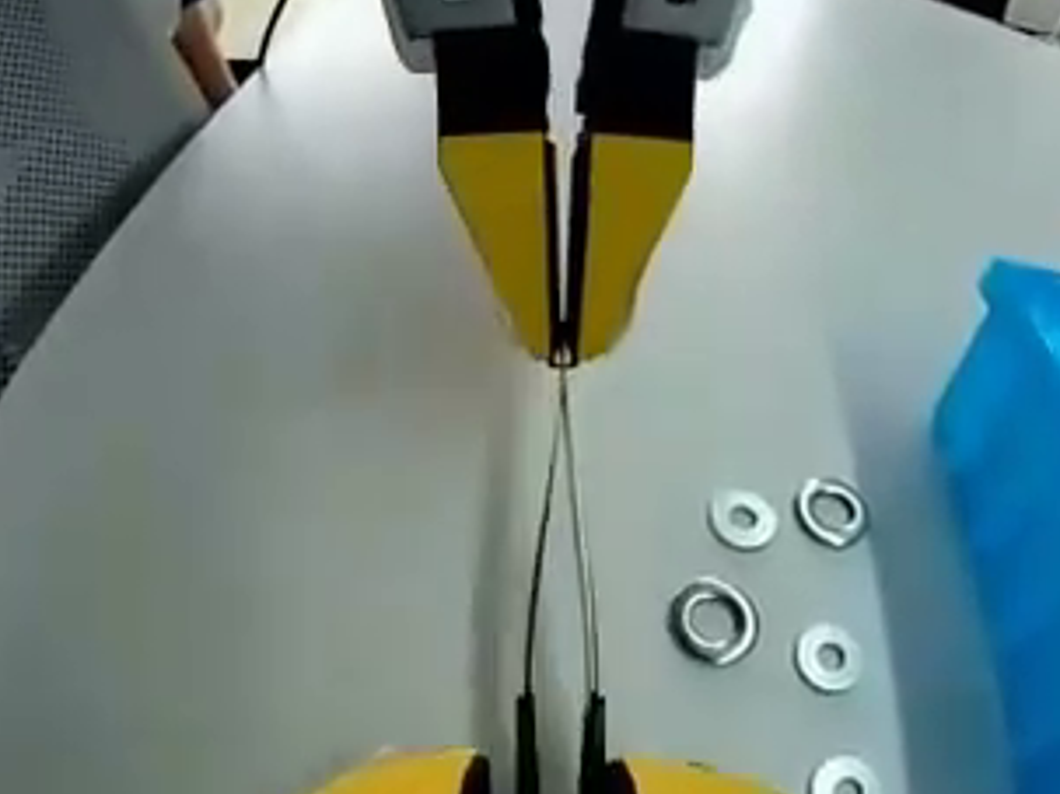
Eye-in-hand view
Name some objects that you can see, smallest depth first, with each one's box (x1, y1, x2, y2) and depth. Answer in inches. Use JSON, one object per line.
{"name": "metal washer", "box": [794, 623, 861, 696], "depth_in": 5.7}
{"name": "metal washer", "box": [668, 577, 759, 668], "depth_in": 5.9}
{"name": "metal washer", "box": [794, 476, 868, 549], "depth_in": 6.5}
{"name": "metal washer", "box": [707, 490, 780, 553], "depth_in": 6.6}

